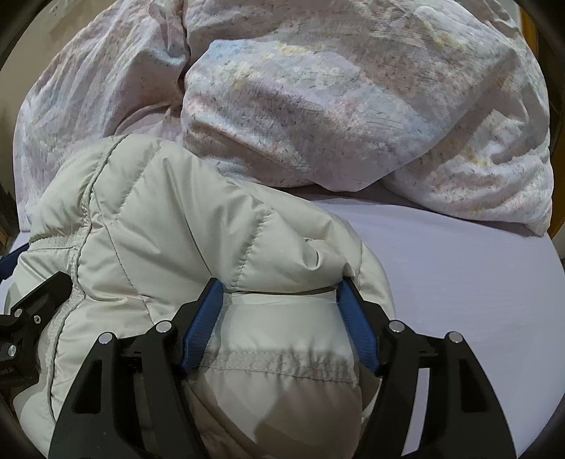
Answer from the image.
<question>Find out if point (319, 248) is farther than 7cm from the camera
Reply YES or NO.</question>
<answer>YES</answer>
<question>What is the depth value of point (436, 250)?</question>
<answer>16.0cm</answer>
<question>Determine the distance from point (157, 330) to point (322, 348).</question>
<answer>6.6cm</answer>
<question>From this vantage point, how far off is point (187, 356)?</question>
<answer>6.2cm</answer>
